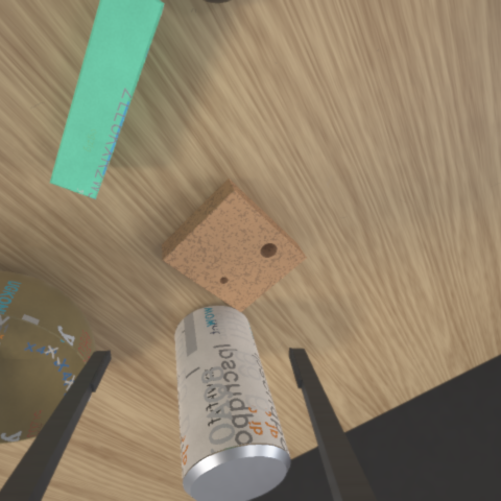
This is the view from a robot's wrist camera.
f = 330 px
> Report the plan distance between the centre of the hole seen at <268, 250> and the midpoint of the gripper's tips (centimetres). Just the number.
6
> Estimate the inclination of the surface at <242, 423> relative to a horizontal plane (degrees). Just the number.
90
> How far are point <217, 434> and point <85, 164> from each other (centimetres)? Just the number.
16
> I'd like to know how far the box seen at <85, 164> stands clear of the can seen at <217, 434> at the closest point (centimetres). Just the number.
13
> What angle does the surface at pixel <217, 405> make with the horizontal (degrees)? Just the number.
90
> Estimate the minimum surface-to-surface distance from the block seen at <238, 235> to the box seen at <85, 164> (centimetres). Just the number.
6
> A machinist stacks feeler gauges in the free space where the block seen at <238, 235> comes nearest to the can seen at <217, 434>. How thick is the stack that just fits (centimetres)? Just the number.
1
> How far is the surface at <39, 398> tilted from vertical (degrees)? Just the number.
16
